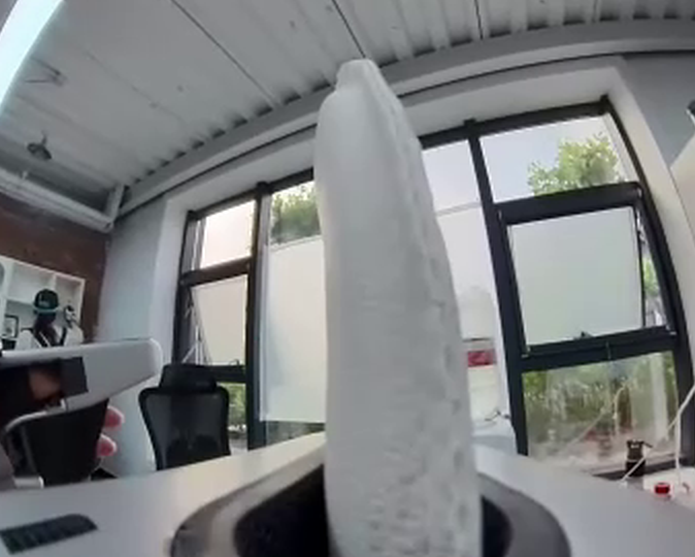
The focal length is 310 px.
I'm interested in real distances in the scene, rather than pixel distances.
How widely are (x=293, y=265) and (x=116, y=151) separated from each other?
6.377 ft

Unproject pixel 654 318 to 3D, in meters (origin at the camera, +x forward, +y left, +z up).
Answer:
(1.207, -1.639, -0.213)

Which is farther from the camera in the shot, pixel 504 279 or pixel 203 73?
pixel 203 73

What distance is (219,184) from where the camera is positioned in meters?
2.49

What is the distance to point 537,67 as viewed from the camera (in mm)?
1400

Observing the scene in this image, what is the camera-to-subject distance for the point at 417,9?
1355mm

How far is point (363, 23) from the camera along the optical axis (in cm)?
146.1

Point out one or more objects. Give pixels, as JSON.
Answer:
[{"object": "cushion", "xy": [390, 300]}]

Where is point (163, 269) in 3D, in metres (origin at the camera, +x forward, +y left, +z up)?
(2.555, 1.611, 0.085)

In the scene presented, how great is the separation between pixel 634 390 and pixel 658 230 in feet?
2.84

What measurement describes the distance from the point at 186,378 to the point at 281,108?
6.105ft

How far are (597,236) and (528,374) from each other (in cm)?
86.0

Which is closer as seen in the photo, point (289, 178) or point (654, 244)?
point (654, 244)

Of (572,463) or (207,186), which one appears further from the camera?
(207,186)

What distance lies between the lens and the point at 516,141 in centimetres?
172.2

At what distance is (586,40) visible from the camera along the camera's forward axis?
46.86 inches

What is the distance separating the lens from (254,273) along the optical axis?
7.476ft

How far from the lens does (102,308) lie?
2825 mm
